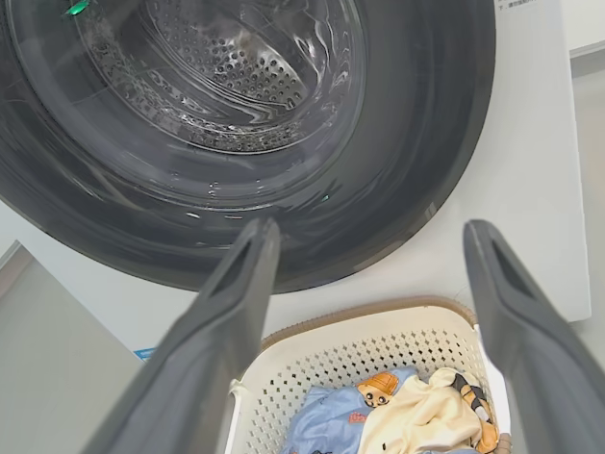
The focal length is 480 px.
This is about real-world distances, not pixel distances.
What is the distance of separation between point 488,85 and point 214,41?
0.231 metres

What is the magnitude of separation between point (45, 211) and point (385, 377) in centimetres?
37.7

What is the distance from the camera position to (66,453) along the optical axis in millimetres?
700

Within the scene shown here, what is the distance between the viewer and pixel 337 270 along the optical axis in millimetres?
440

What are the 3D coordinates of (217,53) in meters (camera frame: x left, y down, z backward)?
(0.073, -0.151, -0.404)

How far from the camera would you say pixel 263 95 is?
422 millimetres

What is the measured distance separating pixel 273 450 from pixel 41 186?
0.348 meters

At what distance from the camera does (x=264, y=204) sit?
448 millimetres

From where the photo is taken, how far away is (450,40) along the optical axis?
0.293 metres

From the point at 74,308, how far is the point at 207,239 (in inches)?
24.45

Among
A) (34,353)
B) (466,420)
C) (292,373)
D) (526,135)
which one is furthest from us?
(34,353)

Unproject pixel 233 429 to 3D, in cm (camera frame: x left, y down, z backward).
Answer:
(6.6, 19.4, -47.8)

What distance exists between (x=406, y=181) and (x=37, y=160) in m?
0.317

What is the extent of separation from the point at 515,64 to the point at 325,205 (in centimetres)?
19.1

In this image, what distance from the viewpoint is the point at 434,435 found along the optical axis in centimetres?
44.9

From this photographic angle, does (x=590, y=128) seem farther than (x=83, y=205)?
Yes

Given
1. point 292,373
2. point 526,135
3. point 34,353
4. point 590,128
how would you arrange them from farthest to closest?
1. point 34,353
2. point 590,128
3. point 292,373
4. point 526,135

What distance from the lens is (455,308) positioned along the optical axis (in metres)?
0.458

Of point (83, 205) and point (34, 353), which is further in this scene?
point (34, 353)

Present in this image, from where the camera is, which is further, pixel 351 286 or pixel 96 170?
pixel 351 286

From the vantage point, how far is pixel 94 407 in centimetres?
73.9

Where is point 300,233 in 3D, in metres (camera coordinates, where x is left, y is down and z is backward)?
(0.001, 0.005, -0.431)

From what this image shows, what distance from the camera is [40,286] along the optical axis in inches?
42.27
